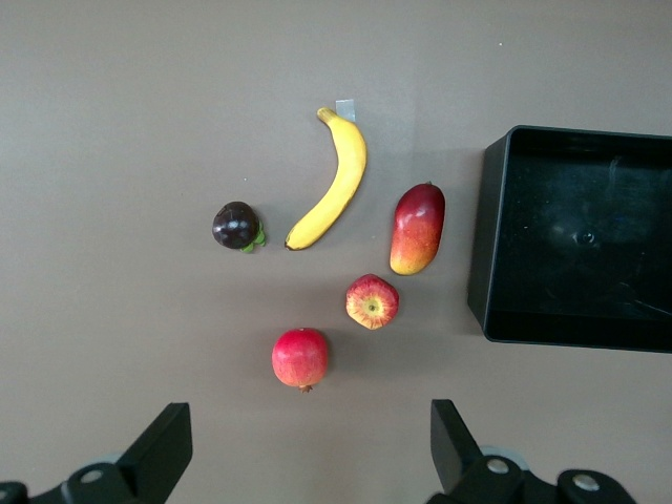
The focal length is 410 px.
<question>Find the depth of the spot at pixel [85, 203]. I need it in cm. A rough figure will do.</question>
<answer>approximately 57 cm</answer>
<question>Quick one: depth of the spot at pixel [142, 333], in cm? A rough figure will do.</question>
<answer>approximately 60 cm</answer>
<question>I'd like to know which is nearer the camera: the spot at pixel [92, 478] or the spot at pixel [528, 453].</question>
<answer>the spot at pixel [92, 478]</answer>
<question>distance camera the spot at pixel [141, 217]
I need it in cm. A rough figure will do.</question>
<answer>approximately 57 cm</answer>
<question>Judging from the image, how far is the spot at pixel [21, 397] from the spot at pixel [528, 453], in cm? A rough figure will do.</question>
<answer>approximately 78 cm</answer>
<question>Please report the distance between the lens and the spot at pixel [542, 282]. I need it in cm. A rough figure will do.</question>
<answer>approximately 56 cm</answer>
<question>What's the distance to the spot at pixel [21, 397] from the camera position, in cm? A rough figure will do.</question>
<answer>approximately 63 cm</answer>
